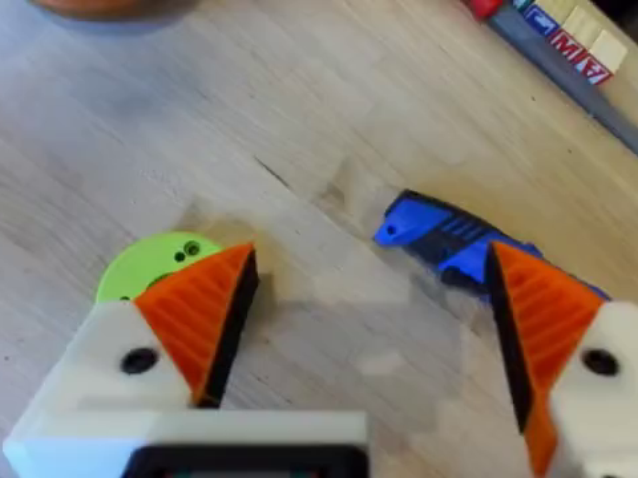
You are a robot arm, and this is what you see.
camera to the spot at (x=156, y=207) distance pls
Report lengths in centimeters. about 32.9 cm
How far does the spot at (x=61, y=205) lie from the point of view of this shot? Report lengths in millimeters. about 319 mm
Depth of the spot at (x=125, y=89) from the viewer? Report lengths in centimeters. about 33.8 cm
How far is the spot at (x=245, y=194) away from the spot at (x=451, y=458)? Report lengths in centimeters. about 23.5 cm
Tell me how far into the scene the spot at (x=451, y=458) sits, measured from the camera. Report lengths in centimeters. about 33.9 cm
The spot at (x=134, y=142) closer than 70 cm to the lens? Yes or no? yes
